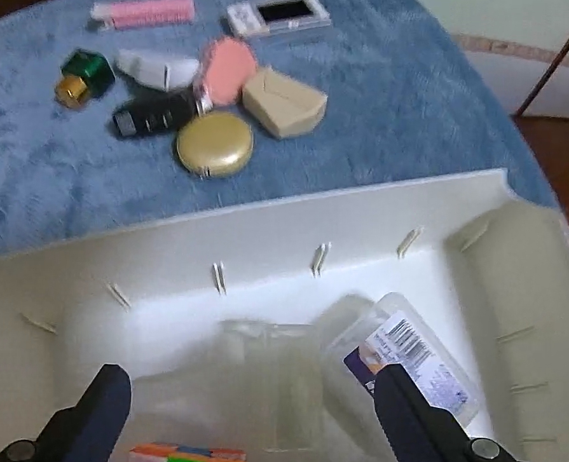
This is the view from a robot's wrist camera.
Query: Find the distance between pixel [181, 93] and the camera. Report lengths in mm. Format: JSON
Result: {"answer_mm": 260}
Query: What depth does the camera see the cream plastic bin seen at [6, 352] at (mm)? Format: JSON
Result: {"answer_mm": 155}
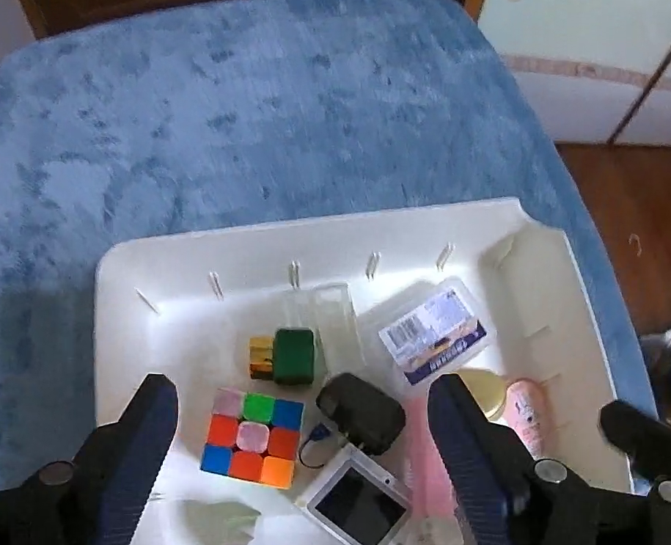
Query: Find the distance between the blue cloth seen at [254, 121] and the camera. Report lengths in mm. Format: JSON
Result: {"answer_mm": 410}
Query: What depth does the camera see the white bin seen at [122, 334] at (mm)? Format: JSON
Result: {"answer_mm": 268}
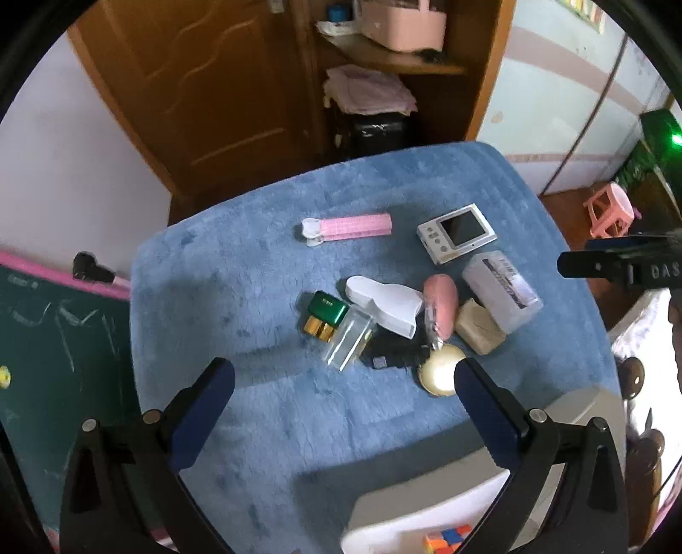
Query: Find the distance between the blue cloth seen at [239, 264] and the camera. Report lengths in mm. Format: JSON
Result: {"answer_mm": 306}
Query: What depth does the camera see pixel [470, 408] at (mm)? Format: JSON
Result: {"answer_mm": 87}
